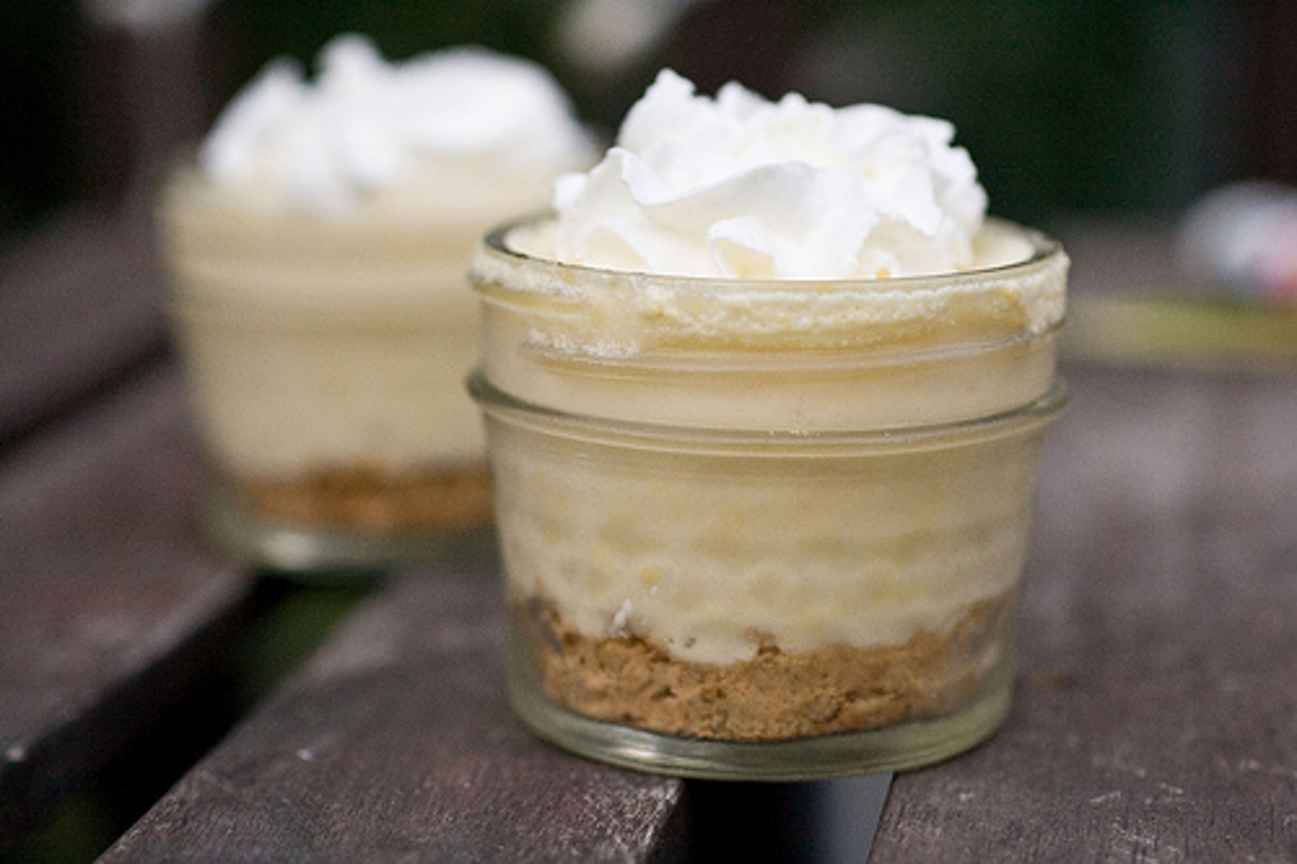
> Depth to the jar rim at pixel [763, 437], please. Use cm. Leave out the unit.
25.7
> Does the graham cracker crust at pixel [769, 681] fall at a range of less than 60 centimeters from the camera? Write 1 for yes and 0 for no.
1
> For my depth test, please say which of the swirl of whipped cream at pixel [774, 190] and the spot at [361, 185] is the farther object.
spot at [361, 185]
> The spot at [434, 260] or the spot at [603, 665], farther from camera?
spot at [434, 260]
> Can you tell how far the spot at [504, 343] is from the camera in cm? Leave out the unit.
27.7
